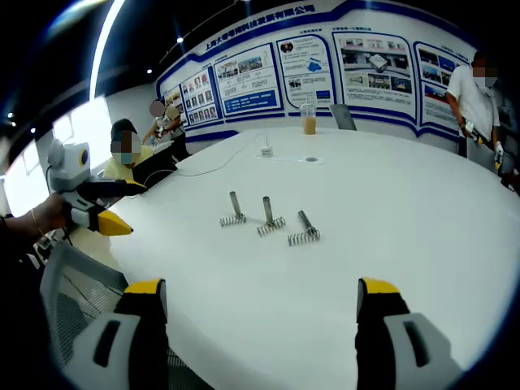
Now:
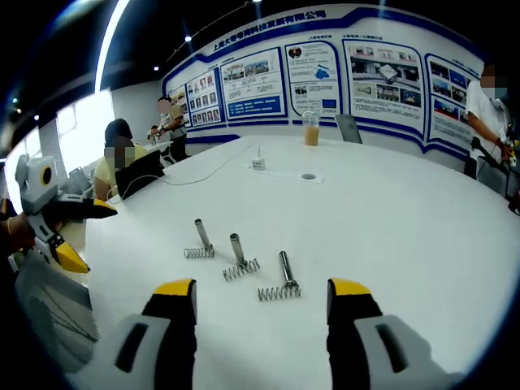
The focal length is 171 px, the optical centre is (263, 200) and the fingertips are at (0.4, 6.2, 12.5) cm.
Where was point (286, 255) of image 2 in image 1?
[304, 213]
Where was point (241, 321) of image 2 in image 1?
[278, 261]
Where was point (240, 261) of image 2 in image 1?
[270, 220]
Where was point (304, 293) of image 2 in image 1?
[322, 237]
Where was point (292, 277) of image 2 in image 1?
[311, 226]
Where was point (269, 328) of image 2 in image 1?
[300, 264]
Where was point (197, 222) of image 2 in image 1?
[231, 194]
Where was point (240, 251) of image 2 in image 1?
[270, 211]
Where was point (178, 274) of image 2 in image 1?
[216, 239]
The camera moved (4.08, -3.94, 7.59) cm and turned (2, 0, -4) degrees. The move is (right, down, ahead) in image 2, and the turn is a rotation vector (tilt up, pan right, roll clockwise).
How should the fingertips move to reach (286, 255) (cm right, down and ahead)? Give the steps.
Same point in image 1: (304, 213)
Lens distortion: too large to triangulate
Depth by eye ≈ 24.5 cm
Right of the camera ≈ 3.6 cm
Down from the camera ≈ 8.2 cm
From the fingertips = (right, down, depth) - fingertips = (3.6, 8.2, 24.5) - (0.4, 6.2, 12.5) = (3.2, 2.0, 12.0) cm
Is that point where the fingertips would close? no
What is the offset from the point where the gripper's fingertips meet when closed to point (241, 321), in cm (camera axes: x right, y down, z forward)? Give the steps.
Same point in image 1: (278, 261)
Lens distortion: too large to triangulate
Depth by eye ≈ 16.1 cm
Right of the camera ≈ -2.5 cm
Down from the camera ≈ 13.9 cm
From the fingertips = (right, down, depth) - fingertips = (-2.5, 13.9, 16.1) - (0.4, 6.2, 12.5) = (-2.9, 7.7, 3.6) cm
Is that point where the fingertips would close? no
